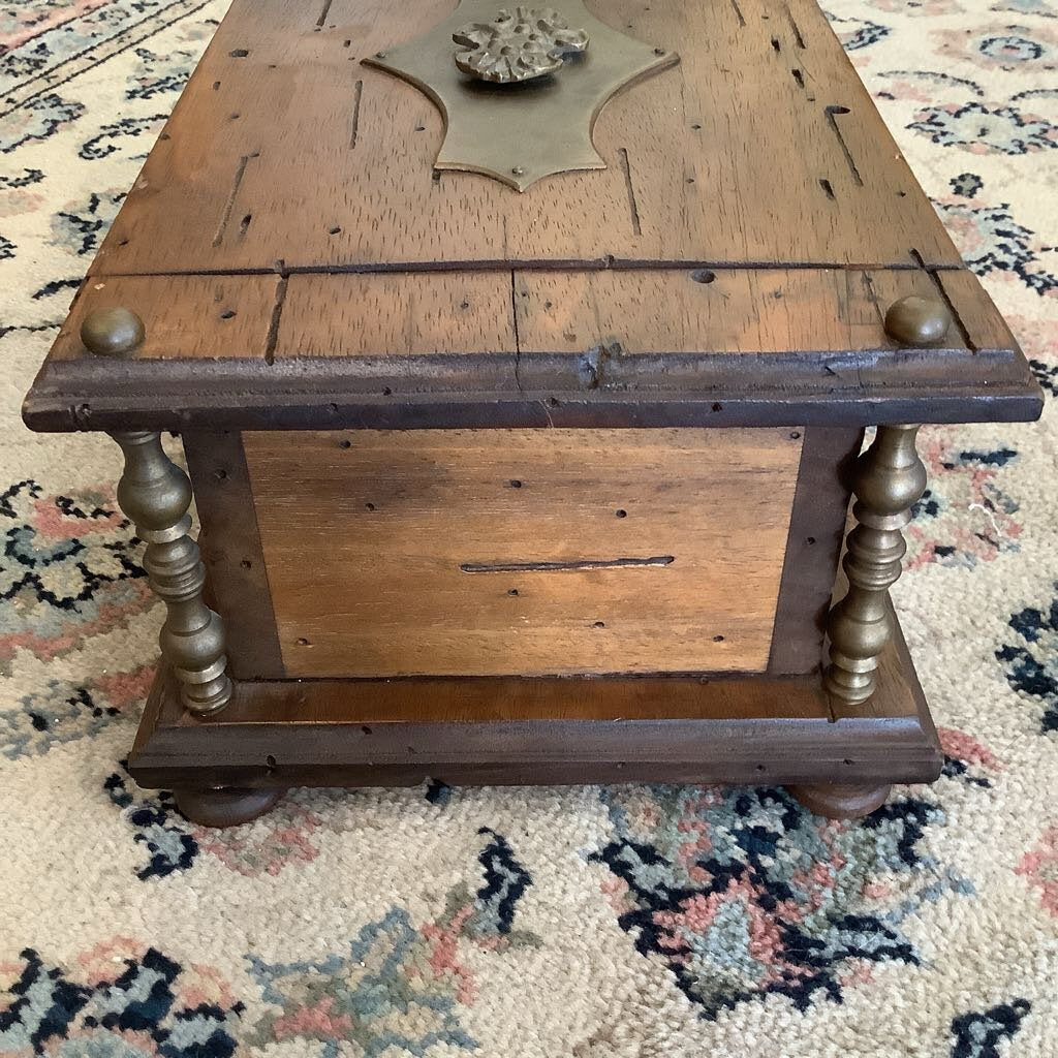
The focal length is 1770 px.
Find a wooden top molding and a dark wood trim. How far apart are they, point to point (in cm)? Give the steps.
Wooden top molding: pixel (534, 348), depth ≈ 42.0 cm
Dark wood trim: pixel (511, 405), depth ≈ 41.7 cm
Gap in the image plane ≈ 1.5 cm
Depth gap = 42.0 - 41.7 = 0.3 cm
Distance = sqrt(gap in the image plane^2 + depth gap^2) = sqrt(1.5^2 + 0.3^2) = 1.5 cm
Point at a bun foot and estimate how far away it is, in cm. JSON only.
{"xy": [225, 804], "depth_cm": 49.7}
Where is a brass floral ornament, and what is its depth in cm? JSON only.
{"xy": [518, 45], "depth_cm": 52.9}
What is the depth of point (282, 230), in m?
0.460
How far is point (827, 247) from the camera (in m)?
0.449
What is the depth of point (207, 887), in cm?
48.6
